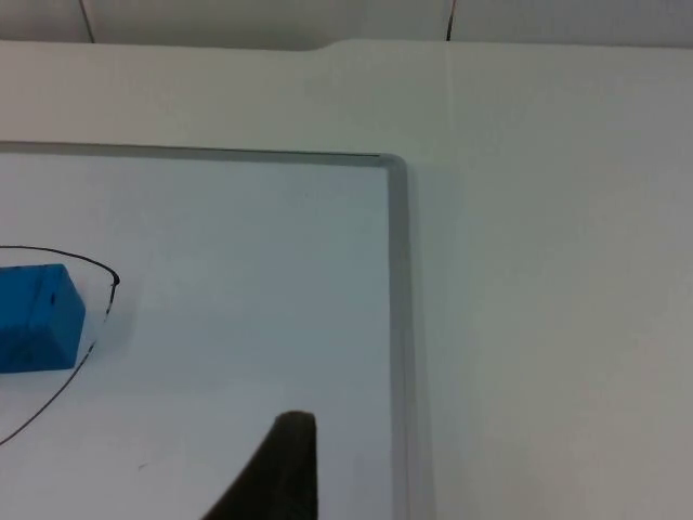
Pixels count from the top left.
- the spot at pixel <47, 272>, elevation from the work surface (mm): 52
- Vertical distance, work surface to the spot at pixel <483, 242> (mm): 0
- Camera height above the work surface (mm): 370
